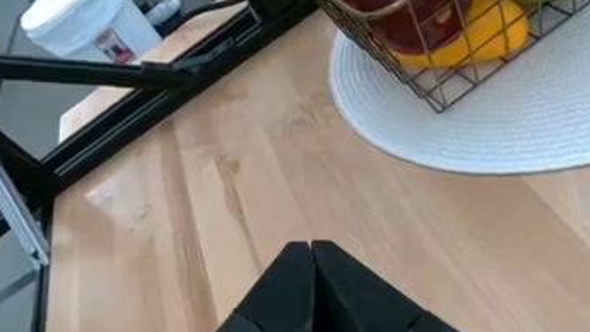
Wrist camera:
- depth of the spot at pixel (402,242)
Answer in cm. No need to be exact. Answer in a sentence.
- The estimated depth of the spot at pixel (402,242) from the camera is 38 cm.
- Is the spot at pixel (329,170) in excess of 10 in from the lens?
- yes
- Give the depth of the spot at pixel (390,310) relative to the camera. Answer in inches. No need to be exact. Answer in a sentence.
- The spot at pixel (390,310) lies at roughly 3 in from the camera.
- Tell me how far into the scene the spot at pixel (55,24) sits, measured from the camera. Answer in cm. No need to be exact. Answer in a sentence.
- In this image, the depth of the spot at pixel (55,24) is roughly 207 cm.
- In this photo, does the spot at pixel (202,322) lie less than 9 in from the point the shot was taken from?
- no
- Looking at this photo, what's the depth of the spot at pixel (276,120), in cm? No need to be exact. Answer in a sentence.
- In camera coordinates, the spot at pixel (276,120) has a depth of 53 cm.
